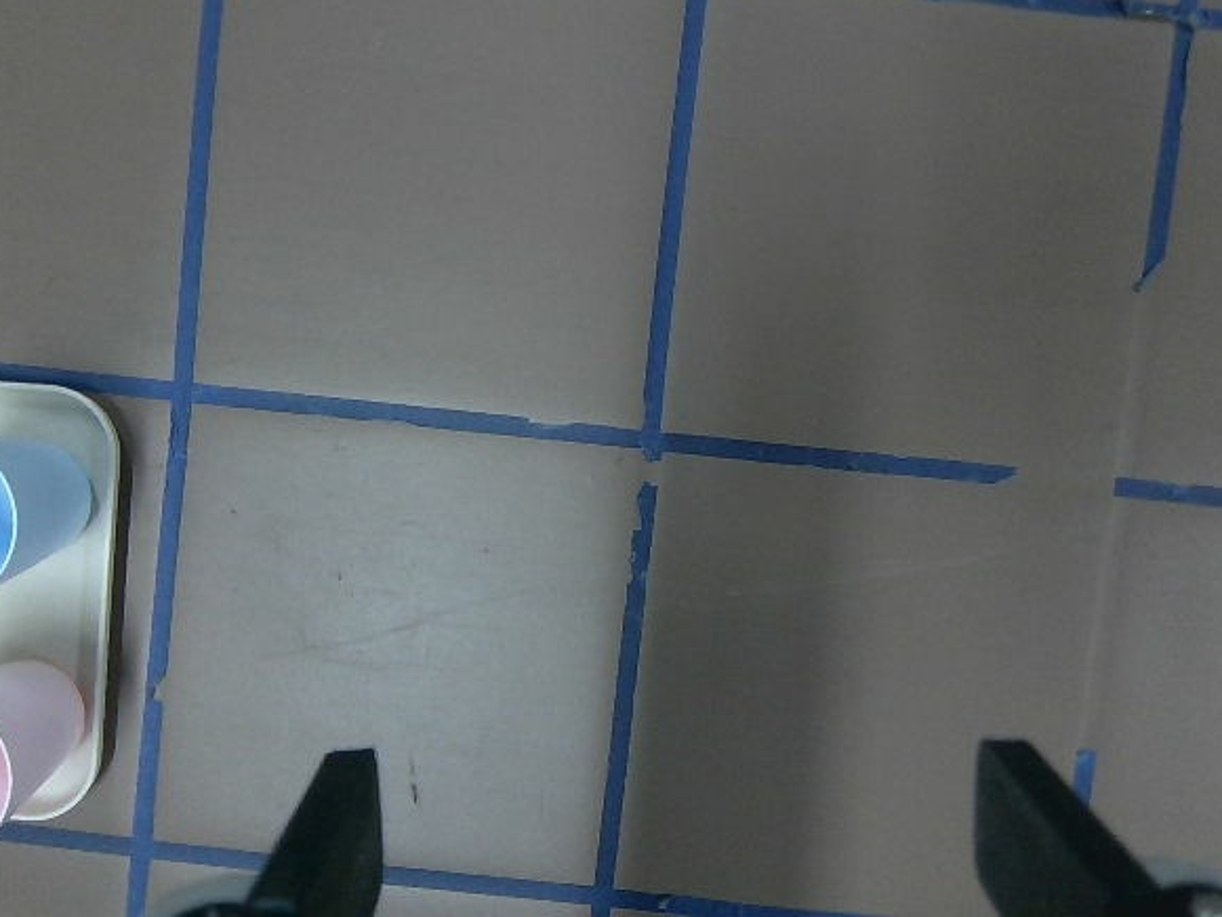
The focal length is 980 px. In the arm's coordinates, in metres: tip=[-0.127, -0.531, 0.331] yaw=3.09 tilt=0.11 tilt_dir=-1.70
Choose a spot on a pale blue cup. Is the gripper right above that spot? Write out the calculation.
Pale blue cup: at (28, 491)
Where the gripper would land: (622, 529)
Gap right in the picture: about -0.263 m
Gap up in the picture: about 0.030 m
Picture right, in the arm's axes = (cos(yaw), sin(yaw)) = (cos(3.09), sin(3.09)) = (-0.999, 0.052)
Picture up, in the arm's axes = (-sin(yaw), cos(yaw)) = (-0.052, -0.999)
Move = gap right * picture right + gap up * picture up = -0.263 * (-0.999, 0.052) + 0.030 * (-0.052, -0.999) = (0.261, -0.044) m
New position = tip + move = (-0.127, -0.531) + (0.261, -0.044) = (0.134, -0.575) m
Length of the move = sqrt(0.261^2 + (-0.044)^2) = 0.265 m
Lined up (within 0.02 m)? 0.265 >= 0.02, so no
